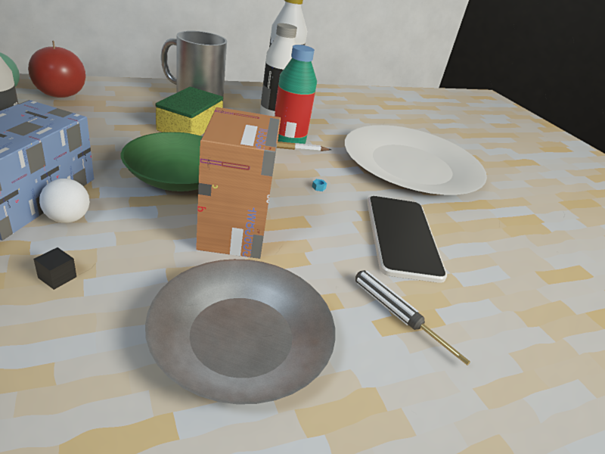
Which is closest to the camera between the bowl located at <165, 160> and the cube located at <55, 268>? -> the cube
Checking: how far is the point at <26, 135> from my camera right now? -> 0.421 meters
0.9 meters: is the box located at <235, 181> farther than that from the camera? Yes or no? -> no
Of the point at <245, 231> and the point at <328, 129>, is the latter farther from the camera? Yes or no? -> yes
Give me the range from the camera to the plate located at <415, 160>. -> 0.692 meters
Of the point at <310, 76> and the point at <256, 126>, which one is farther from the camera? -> the point at <310, 76>
